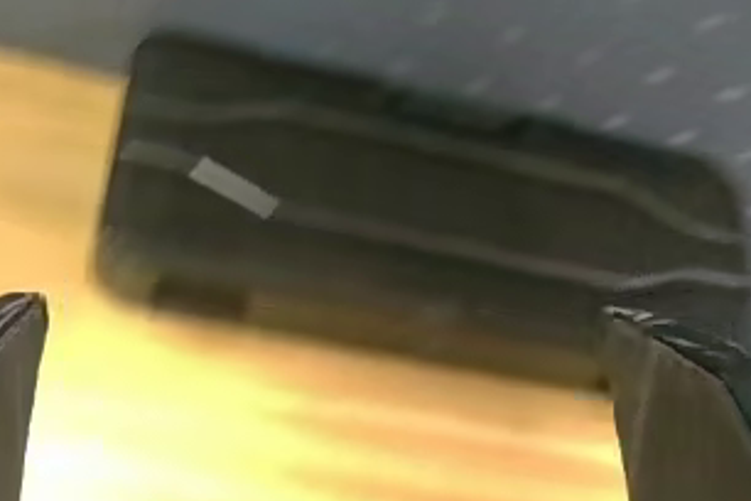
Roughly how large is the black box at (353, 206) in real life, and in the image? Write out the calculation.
Actual size: about 19.4 cm
Endpoints: (114, 158), (749, 287)
Size in pixels = sqrt((749 - 114)^2 + (287 - 158)^2) = 648 px
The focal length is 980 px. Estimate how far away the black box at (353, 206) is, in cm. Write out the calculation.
Depth = focal length * actual size / size in pixels = 980 * 19.4 / 648 = 29.3 cm
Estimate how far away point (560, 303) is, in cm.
27.9
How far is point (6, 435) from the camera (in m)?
0.11
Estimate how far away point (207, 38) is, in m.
0.29
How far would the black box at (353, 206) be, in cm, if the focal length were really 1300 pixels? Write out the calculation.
Depth = focal length * actual size / size in pixels = 1300 * 19.4 / 648 = 38.9 cm
